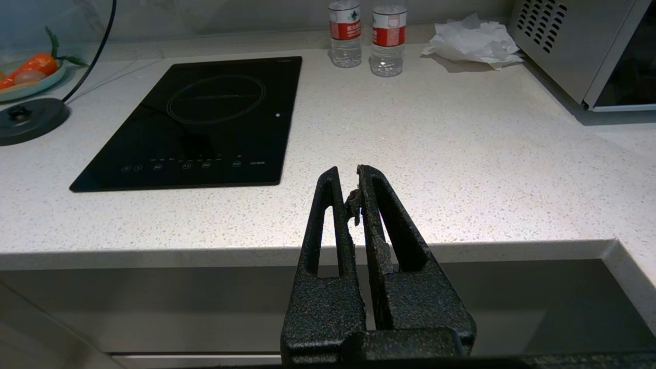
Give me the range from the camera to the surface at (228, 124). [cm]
56.7 centimeters
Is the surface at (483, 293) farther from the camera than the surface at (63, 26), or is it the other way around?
the surface at (63, 26)
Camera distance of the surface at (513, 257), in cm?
39.0 centimeters
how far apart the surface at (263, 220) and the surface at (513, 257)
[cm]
30.4 centimeters
